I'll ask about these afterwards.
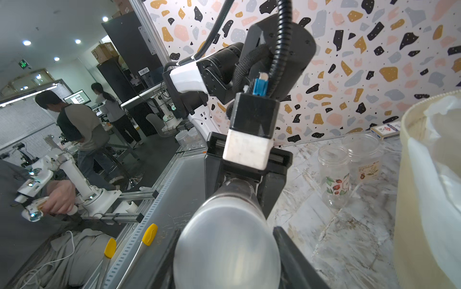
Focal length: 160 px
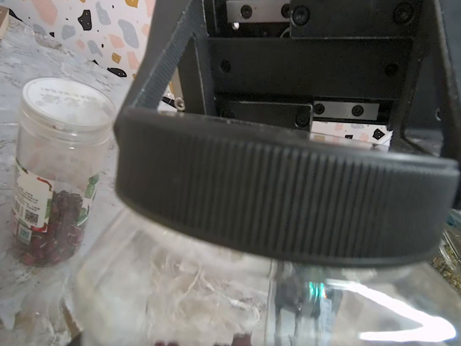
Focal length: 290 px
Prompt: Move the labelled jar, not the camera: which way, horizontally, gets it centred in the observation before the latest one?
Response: left

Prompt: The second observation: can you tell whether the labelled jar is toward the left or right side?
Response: left

